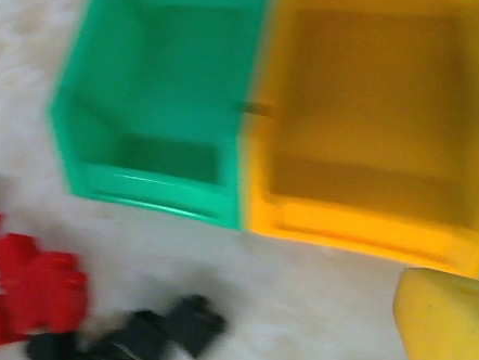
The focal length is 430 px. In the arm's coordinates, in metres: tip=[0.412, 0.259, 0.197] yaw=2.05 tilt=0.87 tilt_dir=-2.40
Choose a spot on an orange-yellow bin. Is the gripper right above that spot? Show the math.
Orange-yellow bin: at (384, 81)
Spot straight below the gripper: (275, 296)
Error right in the image: about 0.083 m
Error up in the image: about 0.132 m
Image right, in the arm's axes = (cos(yaw), sin(yaw)) = (cos(2.05), sin(2.05)) = (-0.461, 0.887)
Image up, in the arm's axes = (-sin(yaw), cos(yaw)) = (-0.887, -0.461)
Move = error right * image right + error up * image up = 0.083 * (-0.461, 0.887) + 0.132 * (-0.887, -0.461) = (-0.155, 0.013) m
Goal = tip + move = (0.412, 0.259) + (-0.155, 0.013) = (0.257, 0.272) m
Distance to move = sqrt((-0.155)^2 + 0.013^2) = 0.156 m
Lined up (within 0.02 m)? 0.156 >= 0.02, so no
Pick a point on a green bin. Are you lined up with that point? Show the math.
Green bin: at (173, 60)
Spot straight below the gripper: (275, 296)
Error right in the image: about -0.063 m
Error up in the image: about 0.172 m
Image right, in the arm's axes = (cos(yaw), sin(yaw)) = (cos(2.05), sin(2.05)) = (-0.461, 0.887)
Image up, in the arm's axes = (-sin(yaw), cos(yaw)) = (-0.887, -0.461)
Move = error right * image right + error up * image up = -0.063 * (-0.461, 0.887) + 0.172 * (-0.887, -0.461) = (-0.124, -0.135) m
Goal = tip + move = (0.412, 0.259) + (-0.124, -0.135) = (0.288, 0.124) m
Distance to move = sqrt((-0.124)^2 + (-0.135)^2) = 0.183 m
Lined up (within 0.02 m)? 0.183 >= 0.02, so no
